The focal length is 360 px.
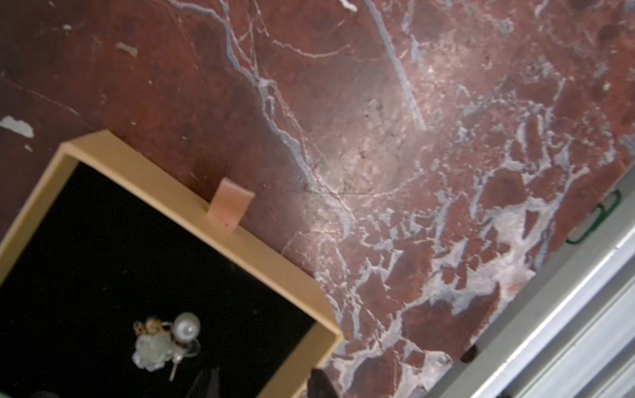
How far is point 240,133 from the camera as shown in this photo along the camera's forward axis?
0.378 feet

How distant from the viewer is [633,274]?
0.165 m

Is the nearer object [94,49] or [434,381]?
[94,49]

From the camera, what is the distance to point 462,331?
15.6 centimetres

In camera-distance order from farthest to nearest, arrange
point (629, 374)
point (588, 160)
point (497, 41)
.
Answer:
point (629, 374), point (588, 160), point (497, 41)

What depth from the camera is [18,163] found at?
0.101 metres

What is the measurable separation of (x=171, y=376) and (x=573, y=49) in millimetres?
166

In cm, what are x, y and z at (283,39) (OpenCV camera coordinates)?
(-1.1, -4.6, 11.1)

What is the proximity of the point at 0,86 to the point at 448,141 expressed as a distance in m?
0.144

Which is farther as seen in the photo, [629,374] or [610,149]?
[629,374]

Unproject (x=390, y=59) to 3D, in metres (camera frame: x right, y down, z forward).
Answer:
(0.022, -0.042, 0.120)

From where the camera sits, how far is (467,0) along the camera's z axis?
0.121 metres

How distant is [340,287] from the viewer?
13.9cm

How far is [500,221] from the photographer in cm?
14.6

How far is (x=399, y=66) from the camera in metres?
0.121

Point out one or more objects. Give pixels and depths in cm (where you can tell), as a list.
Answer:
- pearl (187, 326): 10.5 cm
- pulled-out drawer (264, 254)

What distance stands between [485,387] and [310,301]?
103 millimetres

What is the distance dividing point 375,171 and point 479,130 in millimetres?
38
